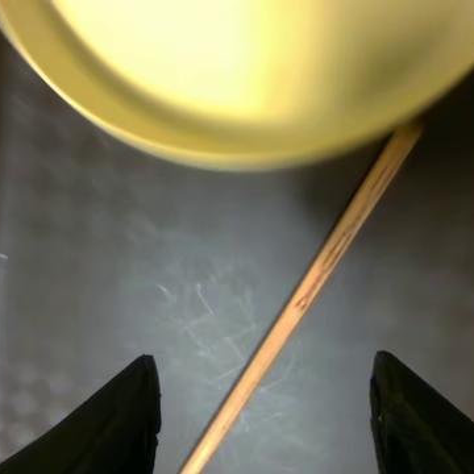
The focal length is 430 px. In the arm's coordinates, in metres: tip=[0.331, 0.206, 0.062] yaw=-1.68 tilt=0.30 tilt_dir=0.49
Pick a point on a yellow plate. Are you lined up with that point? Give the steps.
Yellow plate: pixel (238, 84)
Going straight down, the gripper lands at: (288, 298)
Error right in the picture ≈ -0.017 m
Error up in the picture ≈ 0.076 m
Picture right, in the arm's axes = (cos(yaw), sin(yaw)) = (cos(-1.68), sin(-1.68)) = (-0.109, -0.994)
Picture up, in the arm's axes = (-sin(yaw), cos(yaw)) = (0.994, -0.109)
Move = error right × picture right + error up × picture up = -0.017 × (-0.109, -0.994) + 0.076 × (0.994, -0.109) = (0.077, 0.009) m
Target = tip + move = (0.331, 0.206) + (0.077, 0.009) = (0.408, 0.215) m
Length of the move = √(0.077² + 0.009²) = 0.078 m
Lined up (within 0.02 m)? 0.078 ≥ 0.02, so no
